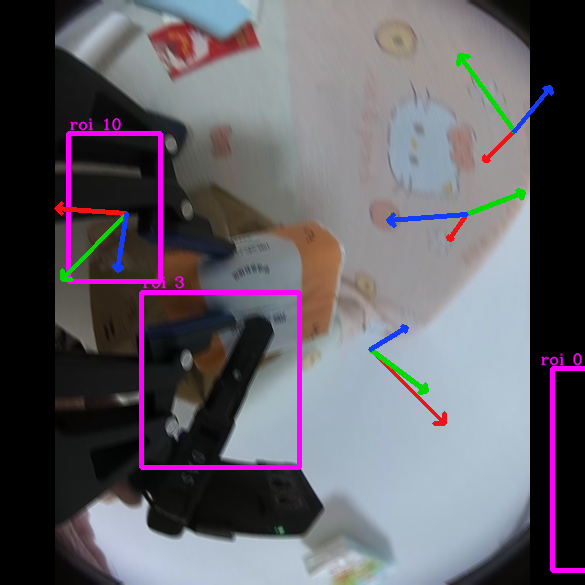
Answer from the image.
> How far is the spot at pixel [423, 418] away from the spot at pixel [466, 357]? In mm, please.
239 millimeters.
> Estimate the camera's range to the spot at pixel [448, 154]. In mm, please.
231 millimeters.
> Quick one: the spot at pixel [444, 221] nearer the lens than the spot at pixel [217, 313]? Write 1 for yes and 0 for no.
0
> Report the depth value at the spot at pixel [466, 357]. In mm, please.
503 millimeters.
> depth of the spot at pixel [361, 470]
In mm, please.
402 millimeters.
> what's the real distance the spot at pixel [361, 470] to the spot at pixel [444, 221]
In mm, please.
595 millimeters.
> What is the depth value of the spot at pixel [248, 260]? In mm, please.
113 millimeters.
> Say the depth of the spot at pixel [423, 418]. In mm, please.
450 millimeters.
